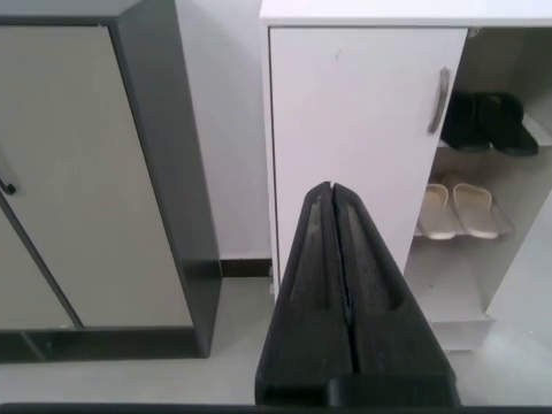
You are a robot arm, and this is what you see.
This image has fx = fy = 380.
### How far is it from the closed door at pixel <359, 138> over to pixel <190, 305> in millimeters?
428 millimetres.

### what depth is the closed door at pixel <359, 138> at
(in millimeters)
472 millimetres.

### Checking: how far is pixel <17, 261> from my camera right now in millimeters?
616 millimetres.

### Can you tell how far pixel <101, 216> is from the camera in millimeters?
561 millimetres.

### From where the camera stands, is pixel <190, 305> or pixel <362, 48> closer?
Pixel <362, 48>.

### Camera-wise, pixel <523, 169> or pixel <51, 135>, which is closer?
Pixel <51, 135>.

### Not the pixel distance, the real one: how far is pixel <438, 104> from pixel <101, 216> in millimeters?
484 millimetres.

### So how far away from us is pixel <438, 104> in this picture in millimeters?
442 millimetres.

